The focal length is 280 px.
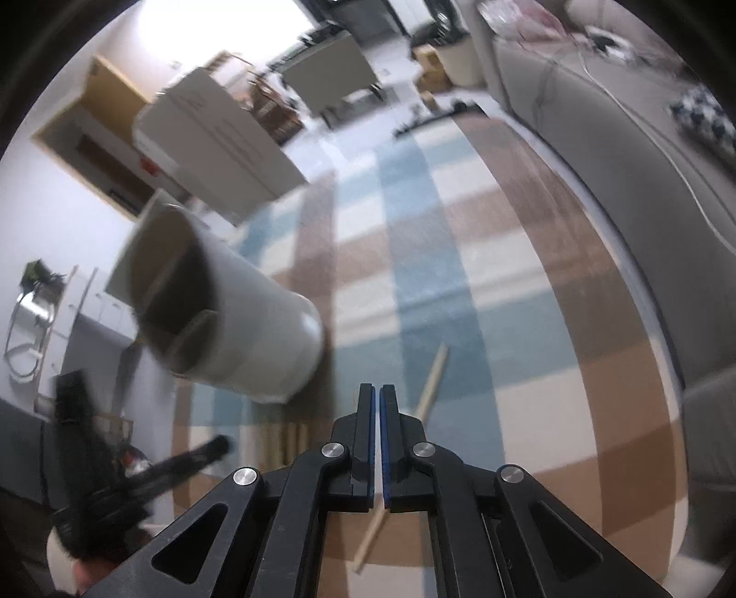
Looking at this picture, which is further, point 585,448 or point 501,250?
point 501,250

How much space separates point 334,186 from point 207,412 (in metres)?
0.352

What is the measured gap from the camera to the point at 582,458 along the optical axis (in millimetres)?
129

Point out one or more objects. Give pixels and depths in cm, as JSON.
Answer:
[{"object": "holder", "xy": [238, 322], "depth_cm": 17.5}, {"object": "stray stick", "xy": [432, 373], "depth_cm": 20.3}]

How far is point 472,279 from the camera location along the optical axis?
0.218 metres

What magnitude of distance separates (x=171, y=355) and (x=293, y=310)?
11.2cm

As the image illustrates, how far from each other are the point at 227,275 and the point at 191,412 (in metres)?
0.274

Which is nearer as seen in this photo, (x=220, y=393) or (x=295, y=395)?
(x=295, y=395)

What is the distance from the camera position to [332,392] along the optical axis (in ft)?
0.769

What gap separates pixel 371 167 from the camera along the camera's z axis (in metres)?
0.348

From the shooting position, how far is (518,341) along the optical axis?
0.182m

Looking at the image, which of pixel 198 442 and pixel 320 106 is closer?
pixel 198 442

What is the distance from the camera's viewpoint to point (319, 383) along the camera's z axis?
0.244 meters

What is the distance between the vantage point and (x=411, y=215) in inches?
10.89

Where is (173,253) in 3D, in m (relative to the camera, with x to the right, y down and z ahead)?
(-0.160, -0.052, 0.178)

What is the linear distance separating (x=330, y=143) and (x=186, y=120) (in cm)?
81.5

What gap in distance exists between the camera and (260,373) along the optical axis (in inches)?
8.08

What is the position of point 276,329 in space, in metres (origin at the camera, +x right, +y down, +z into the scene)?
(-0.076, 0.007, 0.209)
